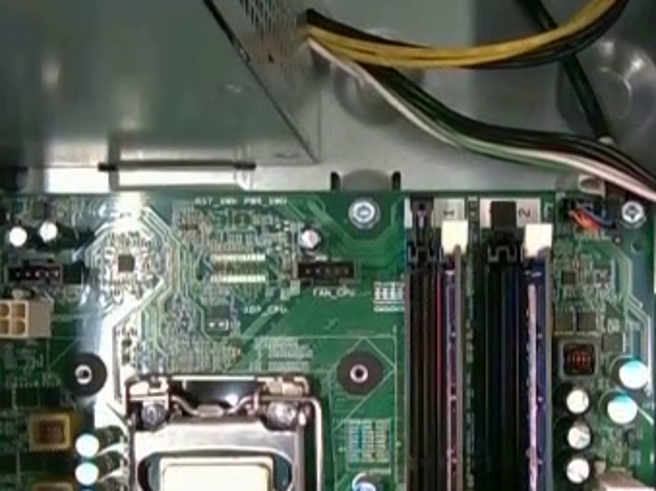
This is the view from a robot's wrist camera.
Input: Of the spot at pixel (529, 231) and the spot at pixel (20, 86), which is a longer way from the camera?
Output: The spot at pixel (529, 231).
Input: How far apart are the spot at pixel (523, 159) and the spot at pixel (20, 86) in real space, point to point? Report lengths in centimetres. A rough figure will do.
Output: Roughly 12cm.
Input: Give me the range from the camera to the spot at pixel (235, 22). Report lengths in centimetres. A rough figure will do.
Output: Roughly 12cm.
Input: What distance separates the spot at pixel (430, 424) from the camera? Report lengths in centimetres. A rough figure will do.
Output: Roughly 20cm.
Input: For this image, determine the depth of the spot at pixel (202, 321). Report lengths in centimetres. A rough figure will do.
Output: Roughly 21cm.
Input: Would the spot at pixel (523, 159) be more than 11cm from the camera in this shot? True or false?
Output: True.
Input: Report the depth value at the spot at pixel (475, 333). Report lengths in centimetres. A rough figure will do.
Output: Roughly 20cm.
